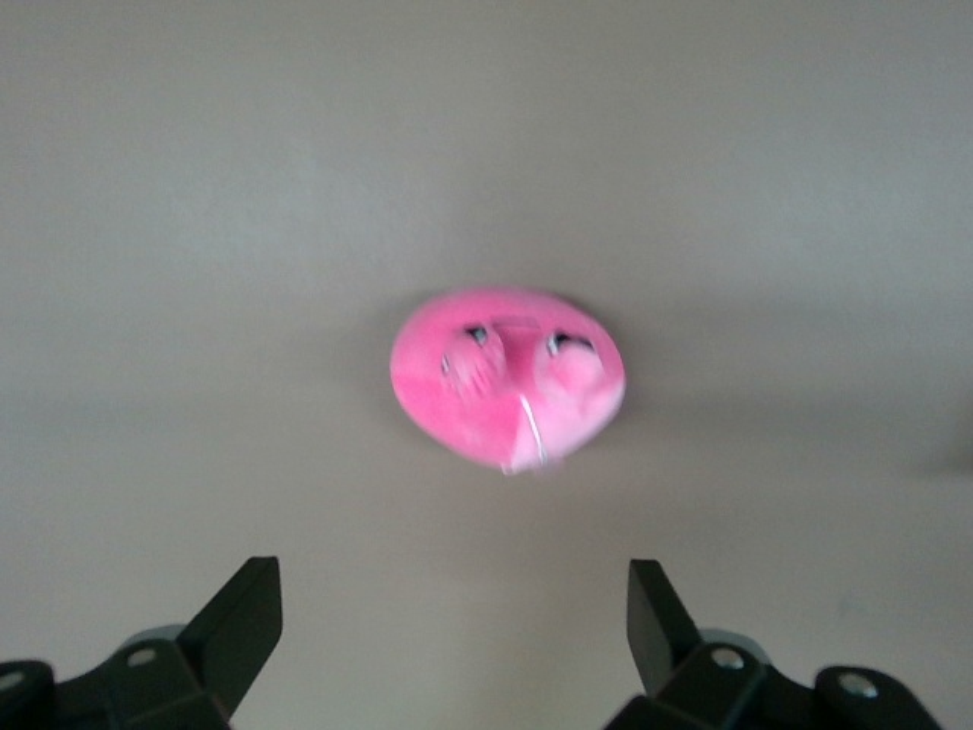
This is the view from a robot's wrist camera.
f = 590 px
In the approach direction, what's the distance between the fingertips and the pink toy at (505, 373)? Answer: 0.253 metres
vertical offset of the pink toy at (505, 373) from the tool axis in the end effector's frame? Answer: up 0.039 metres
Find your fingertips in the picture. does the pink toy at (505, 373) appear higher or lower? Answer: higher
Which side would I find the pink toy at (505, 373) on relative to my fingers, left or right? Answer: right
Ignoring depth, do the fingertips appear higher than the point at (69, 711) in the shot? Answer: yes
